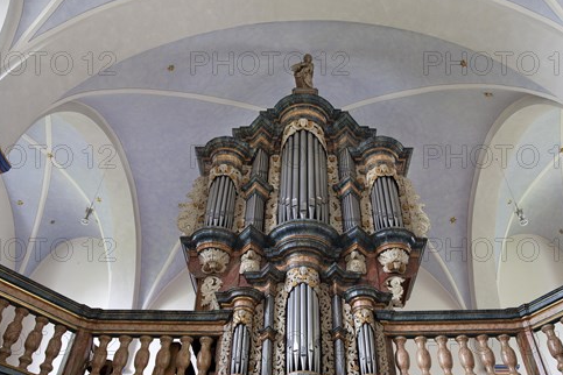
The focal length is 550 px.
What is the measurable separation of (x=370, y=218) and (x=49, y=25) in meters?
5.66

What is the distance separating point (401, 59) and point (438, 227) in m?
4.20

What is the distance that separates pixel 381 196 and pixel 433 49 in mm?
3961

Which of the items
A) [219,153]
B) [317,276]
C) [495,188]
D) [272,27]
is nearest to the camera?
[317,276]

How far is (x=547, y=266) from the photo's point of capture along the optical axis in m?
13.6

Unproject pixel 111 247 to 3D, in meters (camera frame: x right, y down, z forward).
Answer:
(-4.01, 1.42, 13.18)

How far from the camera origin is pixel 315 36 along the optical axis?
35.4ft

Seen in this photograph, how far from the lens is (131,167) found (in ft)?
41.4

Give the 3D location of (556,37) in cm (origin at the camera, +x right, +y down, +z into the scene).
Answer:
(424, -231, 832)

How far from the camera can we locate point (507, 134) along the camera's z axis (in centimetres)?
1137

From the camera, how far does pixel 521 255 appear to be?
45.3 feet

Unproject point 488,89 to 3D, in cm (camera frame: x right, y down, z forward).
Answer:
(400, -190, 1046)

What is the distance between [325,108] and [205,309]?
13.5 feet

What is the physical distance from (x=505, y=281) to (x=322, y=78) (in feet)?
22.3

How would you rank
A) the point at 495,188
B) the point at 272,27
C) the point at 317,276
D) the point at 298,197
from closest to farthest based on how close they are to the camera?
the point at 317,276
the point at 298,197
the point at 272,27
the point at 495,188

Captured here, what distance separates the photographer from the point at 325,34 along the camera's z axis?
1074 centimetres

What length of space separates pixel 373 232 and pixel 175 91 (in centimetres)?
585

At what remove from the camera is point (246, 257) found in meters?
6.90

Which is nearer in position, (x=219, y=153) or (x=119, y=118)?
(x=219, y=153)

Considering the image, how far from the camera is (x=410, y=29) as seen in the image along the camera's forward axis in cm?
997

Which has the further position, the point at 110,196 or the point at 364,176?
the point at 110,196

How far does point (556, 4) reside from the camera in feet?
27.4
